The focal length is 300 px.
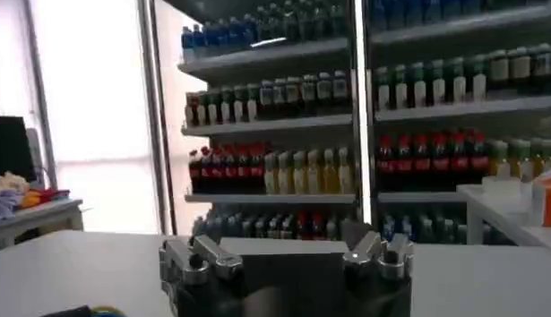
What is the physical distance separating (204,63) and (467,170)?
1.341 meters

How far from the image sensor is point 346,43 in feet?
4.457

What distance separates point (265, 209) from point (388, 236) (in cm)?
68.1

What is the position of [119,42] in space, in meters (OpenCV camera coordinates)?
(-1.266, -0.941, 2.421)

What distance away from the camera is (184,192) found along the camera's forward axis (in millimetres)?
2346

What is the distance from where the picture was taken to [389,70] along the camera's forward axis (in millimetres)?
1314

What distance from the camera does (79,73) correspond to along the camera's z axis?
2.589 meters

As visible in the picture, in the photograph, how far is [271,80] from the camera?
68.37 inches

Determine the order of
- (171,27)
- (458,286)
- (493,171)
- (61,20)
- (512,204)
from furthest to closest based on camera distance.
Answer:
1. (61,20)
2. (171,27)
3. (493,171)
4. (512,204)
5. (458,286)

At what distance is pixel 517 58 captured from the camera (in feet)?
3.799

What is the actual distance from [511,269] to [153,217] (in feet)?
8.123

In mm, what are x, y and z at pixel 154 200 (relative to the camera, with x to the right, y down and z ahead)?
(-1006, 347, 2459)

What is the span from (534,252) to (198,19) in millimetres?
1861

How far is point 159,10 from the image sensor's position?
225.7 centimetres

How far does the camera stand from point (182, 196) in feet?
7.732

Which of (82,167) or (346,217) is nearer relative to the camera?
(346,217)

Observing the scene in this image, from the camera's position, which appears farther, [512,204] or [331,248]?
[512,204]

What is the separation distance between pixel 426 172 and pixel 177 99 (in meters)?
1.803

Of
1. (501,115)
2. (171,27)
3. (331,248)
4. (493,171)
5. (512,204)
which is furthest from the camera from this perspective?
(171,27)

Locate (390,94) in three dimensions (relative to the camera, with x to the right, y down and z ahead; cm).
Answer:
(50.9, -28.3, 131.9)

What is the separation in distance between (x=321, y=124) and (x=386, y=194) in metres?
0.422

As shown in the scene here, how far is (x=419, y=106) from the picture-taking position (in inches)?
50.37

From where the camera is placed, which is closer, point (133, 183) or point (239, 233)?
point (239, 233)
